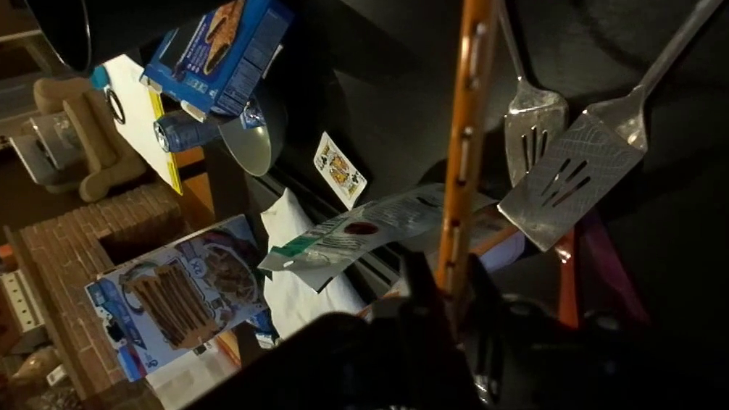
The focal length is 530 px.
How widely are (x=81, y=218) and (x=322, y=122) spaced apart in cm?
394.4

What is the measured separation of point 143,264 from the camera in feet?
3.075

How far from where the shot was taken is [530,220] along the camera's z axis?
0.424m

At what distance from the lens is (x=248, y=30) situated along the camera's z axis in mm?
618

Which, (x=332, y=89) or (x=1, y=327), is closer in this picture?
(x=332, y=89)

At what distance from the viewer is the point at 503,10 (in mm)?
426

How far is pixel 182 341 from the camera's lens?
3.146 ft

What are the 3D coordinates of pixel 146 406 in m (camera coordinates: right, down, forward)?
(-1.316, 1.220, 3.123)

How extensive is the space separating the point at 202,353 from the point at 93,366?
67.3 cm

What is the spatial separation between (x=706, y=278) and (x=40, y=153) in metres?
4.705

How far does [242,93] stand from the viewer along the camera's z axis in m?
0.638

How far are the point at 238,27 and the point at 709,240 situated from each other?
517 mm

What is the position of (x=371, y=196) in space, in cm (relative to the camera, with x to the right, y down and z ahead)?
(0.8, -1.0, 68.1)

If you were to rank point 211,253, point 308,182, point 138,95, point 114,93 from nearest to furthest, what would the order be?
point 308,182 < point 211,253 < point 138,95 < point 114,93

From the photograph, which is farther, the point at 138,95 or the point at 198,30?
the point at 138,95

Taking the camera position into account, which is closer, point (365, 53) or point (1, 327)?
point (365, 53)

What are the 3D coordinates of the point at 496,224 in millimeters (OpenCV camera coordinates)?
(113, 17, 460)

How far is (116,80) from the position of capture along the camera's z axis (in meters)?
2.704

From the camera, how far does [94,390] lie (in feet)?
9.725

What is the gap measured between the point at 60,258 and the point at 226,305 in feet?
10.849

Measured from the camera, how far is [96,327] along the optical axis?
3.281 metres

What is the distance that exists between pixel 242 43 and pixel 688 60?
0.453 meters

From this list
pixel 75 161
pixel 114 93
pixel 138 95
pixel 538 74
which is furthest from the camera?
pixel 75 161
